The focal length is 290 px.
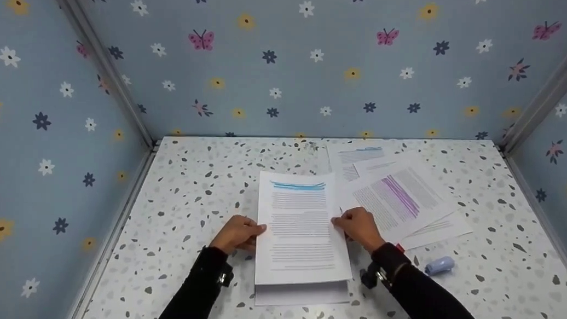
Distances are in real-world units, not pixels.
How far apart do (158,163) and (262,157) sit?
0.329 meters

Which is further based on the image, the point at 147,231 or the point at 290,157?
the point at 290,157

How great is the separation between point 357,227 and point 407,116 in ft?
1.456

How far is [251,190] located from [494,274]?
0.640m

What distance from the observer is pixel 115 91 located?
84.5cm

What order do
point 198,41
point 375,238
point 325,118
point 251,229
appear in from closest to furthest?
point 375,238 < point 251,229 < point 198,41 < point 325,118

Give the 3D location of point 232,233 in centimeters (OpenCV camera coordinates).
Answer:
(-10.6, 15.5, 60.2)

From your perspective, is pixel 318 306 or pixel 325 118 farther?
pixel 325 118

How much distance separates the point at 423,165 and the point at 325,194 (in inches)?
13.38

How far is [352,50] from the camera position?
0.741 meters

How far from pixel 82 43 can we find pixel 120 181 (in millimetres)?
380

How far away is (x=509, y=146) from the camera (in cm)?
91.5

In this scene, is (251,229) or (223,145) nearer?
(251,229)

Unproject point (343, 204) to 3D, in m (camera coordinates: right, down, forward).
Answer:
(0.166, 0.123, 0.787)

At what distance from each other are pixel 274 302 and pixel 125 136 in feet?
2.182

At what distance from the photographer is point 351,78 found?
79.8cm

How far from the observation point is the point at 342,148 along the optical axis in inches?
36.49

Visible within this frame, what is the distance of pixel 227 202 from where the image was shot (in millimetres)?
815

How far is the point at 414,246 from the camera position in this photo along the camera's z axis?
0.704 meters

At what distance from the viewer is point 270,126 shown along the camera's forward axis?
3.092ft

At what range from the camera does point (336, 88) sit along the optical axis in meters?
0.825

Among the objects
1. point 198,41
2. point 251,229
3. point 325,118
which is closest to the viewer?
point 251,229

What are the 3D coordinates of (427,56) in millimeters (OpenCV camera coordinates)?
(372, -265, 736)
